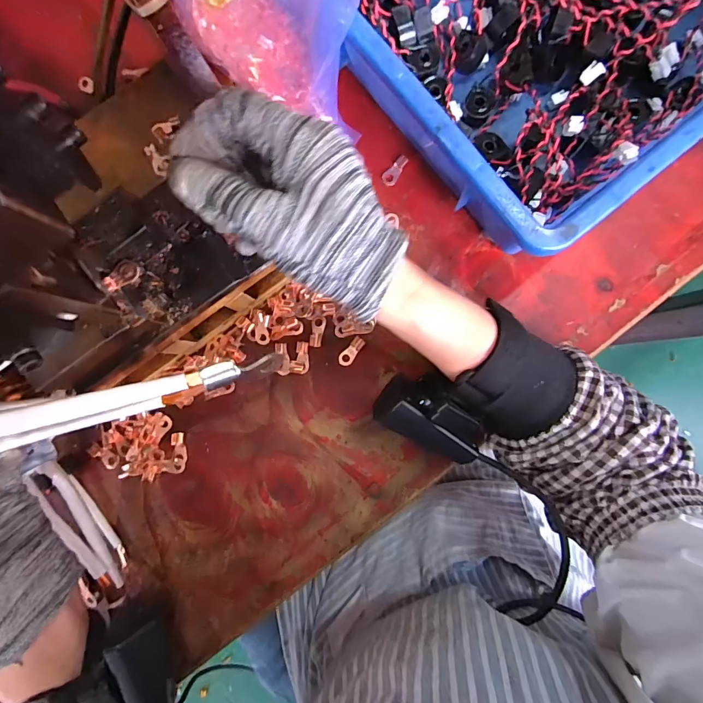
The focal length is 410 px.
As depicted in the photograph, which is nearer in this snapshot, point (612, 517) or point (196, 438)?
point (612, 517)

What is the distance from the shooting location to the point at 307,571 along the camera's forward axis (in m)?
0.313

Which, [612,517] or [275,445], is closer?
[612,517]

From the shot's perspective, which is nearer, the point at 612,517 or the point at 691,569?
the point at 691,569

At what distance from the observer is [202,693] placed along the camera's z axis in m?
1.054

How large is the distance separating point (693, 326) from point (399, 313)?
380 millimetres

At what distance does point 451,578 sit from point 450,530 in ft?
0.136

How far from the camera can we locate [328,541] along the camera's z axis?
313 mm

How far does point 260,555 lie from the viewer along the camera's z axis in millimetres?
317

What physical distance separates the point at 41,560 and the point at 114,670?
0.078m

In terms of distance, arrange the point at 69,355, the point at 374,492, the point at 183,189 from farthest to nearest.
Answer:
1. the point at 374,492
2. the point at 69,355
3. the point at 183,189

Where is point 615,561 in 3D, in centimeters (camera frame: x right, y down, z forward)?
(14.1, 11.2, 21.8)

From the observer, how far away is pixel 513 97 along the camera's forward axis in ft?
1.047

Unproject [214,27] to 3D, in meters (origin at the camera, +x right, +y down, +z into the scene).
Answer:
(-0.100, -0.236, 0.297)

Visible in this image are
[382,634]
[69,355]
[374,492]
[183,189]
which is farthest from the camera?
[382,634]

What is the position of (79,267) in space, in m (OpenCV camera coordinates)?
(-0.133, -0.041, 0.199)

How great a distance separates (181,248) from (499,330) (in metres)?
0.201

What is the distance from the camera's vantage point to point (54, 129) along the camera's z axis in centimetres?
17.6

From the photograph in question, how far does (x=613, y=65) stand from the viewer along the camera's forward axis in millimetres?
288

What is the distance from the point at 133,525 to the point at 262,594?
0.116 metres

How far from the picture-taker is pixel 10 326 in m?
0.183

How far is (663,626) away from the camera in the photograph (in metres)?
0.192

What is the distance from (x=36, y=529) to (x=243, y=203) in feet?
0.778
